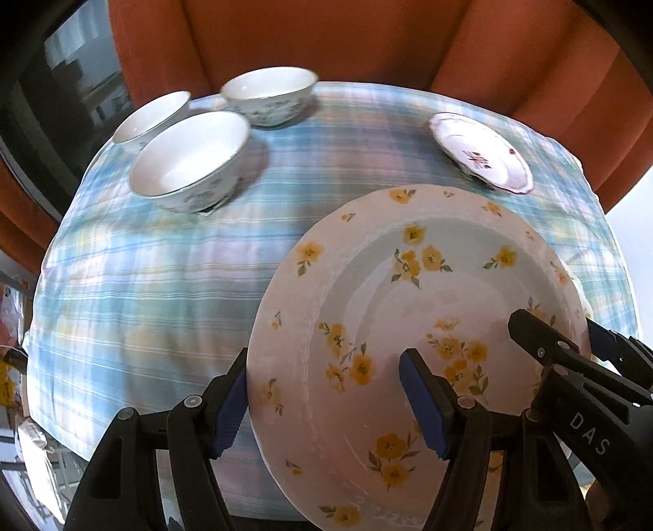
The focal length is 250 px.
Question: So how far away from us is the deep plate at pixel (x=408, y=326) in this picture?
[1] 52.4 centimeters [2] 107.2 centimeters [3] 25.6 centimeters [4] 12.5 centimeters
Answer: 4

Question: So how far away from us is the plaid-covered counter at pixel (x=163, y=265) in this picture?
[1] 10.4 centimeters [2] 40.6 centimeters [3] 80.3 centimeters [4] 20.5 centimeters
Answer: 4

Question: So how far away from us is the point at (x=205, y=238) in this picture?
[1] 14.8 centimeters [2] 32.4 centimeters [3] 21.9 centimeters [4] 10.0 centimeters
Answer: 3

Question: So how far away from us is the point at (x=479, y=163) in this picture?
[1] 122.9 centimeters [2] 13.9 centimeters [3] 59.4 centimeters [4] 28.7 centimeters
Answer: 4

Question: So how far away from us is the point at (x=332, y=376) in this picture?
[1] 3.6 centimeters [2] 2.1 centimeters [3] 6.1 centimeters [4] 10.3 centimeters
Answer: 4

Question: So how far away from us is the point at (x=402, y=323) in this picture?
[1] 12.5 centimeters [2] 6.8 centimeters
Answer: 1

